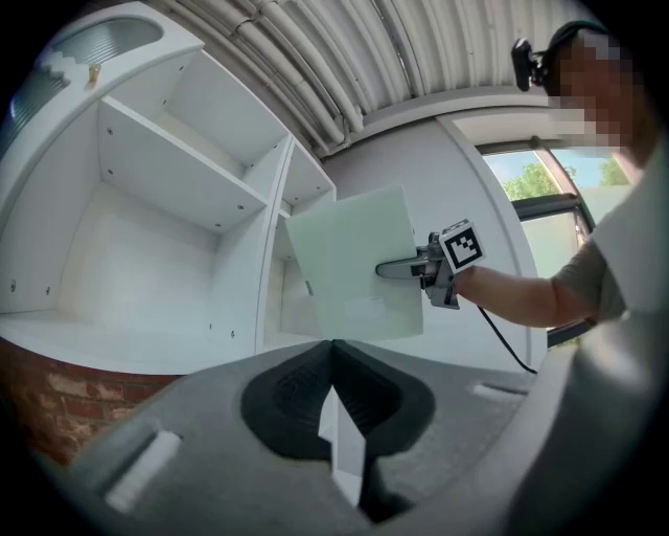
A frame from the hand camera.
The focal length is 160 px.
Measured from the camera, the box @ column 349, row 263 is 314 millimeters away.
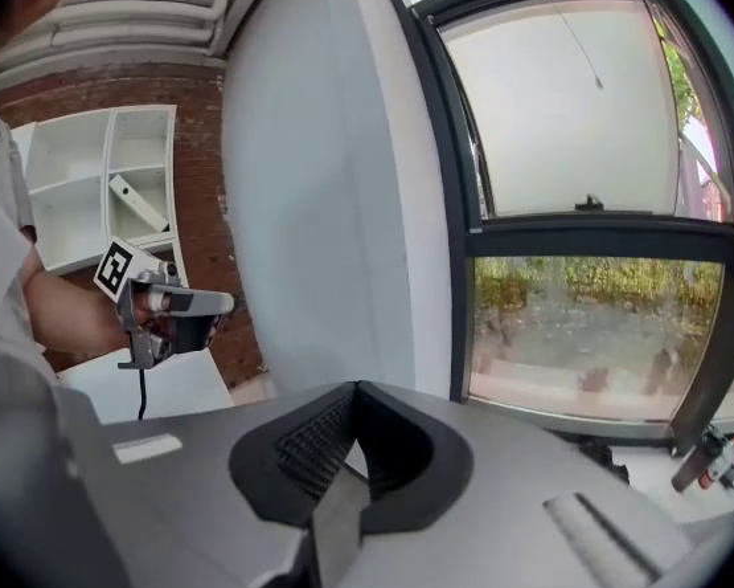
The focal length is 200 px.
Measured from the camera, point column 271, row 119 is 512 millimeters away.
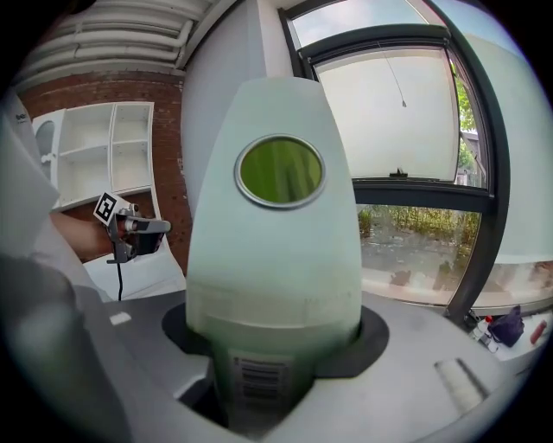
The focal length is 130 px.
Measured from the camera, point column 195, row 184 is 949 millimeters away.
